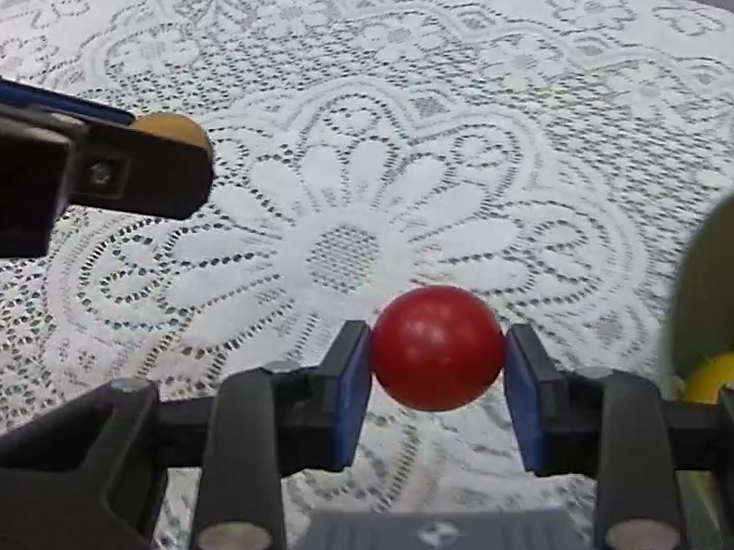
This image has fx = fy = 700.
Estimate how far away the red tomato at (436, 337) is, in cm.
15.0
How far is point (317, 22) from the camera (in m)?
0.43
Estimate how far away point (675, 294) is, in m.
0.19
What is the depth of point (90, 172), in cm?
12.8
